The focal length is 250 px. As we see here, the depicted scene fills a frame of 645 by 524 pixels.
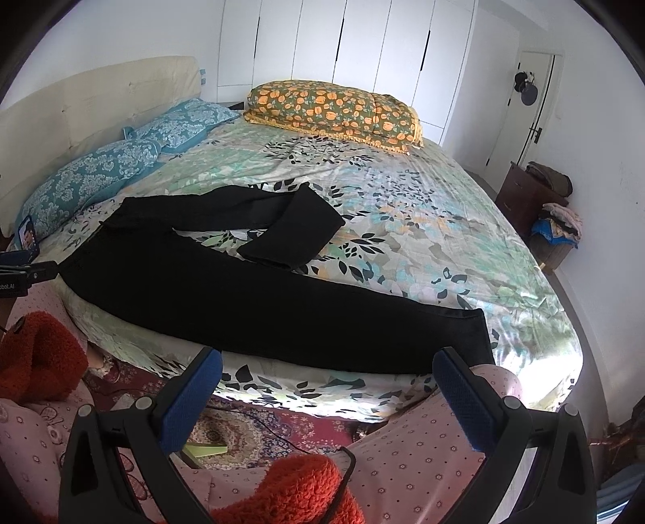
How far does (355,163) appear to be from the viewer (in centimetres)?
91.7

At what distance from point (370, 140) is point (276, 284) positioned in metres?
1.043

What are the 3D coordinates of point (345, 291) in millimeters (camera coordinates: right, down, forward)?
(34, 26, 435)

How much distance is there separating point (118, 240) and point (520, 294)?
3.336 feet

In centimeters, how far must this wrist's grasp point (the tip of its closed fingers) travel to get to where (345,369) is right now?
23.5

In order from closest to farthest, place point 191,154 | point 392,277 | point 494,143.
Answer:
1. point 392,277
2. point 191,154
3. point 494,143

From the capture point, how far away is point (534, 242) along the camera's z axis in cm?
143.8

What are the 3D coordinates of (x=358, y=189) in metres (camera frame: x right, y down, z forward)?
(0.103, -0.277, 0.755)

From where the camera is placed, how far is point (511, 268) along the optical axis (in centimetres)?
57.1

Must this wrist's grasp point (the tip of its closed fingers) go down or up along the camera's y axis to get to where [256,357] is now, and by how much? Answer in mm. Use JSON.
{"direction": "down", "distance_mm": 80}

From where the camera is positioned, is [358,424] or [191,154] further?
[191,154]

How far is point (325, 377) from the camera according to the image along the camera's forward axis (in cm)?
33.8

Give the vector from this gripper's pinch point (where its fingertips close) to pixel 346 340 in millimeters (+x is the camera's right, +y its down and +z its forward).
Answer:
(30, 59, 240)

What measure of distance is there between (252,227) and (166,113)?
4.375 feet

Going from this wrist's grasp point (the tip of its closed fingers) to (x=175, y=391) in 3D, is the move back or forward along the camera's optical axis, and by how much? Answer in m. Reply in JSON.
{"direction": "back", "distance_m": 0.056}

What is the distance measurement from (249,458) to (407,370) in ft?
1.801

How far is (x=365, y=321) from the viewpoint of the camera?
394mm

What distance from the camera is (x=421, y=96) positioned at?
5.960 ft

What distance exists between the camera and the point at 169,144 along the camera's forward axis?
87.1 cm

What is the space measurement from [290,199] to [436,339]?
0.515 meters

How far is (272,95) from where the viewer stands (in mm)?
1017

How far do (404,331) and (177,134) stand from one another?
1274mm

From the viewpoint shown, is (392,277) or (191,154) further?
(191,154)

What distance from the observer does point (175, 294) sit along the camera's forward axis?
1.248 ft

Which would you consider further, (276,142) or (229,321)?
(276,142)

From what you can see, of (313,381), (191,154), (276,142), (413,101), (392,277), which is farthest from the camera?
(413,101)

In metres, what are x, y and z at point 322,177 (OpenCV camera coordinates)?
(-0.012, -0.334, 0.790)
